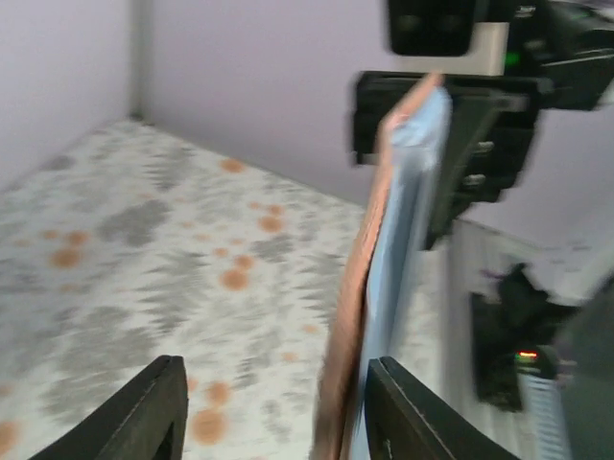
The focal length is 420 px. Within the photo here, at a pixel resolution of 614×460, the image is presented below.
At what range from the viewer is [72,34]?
0.63 m

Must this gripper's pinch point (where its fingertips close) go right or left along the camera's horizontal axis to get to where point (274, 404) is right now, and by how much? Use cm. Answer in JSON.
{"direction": "left", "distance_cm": 3.2}

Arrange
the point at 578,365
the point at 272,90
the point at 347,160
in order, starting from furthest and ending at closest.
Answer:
the point at 347,160 > the point at 272,90 > the point at 578,365

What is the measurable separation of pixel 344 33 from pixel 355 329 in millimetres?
736

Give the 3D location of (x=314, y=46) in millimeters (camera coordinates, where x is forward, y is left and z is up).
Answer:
(752, -12, 332)

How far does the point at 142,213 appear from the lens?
2.148 ft

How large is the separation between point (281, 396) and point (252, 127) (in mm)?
565

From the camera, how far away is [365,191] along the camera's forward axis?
2.962 feet

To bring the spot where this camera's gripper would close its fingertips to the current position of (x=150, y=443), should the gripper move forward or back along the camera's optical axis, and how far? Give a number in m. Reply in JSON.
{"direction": "back", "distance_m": 0.021}

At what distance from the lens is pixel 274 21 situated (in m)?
0.74

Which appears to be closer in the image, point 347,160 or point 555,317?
point 555,317

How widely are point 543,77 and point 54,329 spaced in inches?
21.46

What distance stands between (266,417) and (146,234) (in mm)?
328

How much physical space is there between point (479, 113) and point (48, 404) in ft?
1.57

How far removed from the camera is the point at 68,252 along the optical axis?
0.56 metres

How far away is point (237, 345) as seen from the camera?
1.747ft

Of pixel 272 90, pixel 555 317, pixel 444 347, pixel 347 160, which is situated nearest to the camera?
pixel 555 317

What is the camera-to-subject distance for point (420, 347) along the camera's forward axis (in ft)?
2.03

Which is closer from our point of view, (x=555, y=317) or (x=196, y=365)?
(x=196, y=365)

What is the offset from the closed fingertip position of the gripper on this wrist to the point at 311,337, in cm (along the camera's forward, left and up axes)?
(47.9, -1.2, -11.4)

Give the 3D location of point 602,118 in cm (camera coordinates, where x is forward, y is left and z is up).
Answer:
(72.5, -48.6, 18.5)

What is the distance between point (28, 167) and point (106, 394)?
1.379 ft

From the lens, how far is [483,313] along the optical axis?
687mm

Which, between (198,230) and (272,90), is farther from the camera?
(272,90)

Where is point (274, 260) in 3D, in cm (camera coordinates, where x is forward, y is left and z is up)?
(66.2, 5.3, -4.8)

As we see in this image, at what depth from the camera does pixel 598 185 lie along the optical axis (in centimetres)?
79.4

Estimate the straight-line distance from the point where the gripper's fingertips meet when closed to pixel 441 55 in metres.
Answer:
0.19
